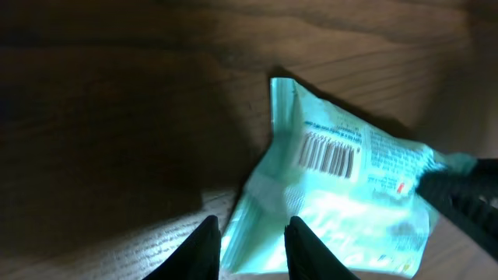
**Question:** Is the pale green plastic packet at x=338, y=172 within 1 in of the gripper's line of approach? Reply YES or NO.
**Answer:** NO

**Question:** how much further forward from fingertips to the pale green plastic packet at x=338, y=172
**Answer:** 26 mm

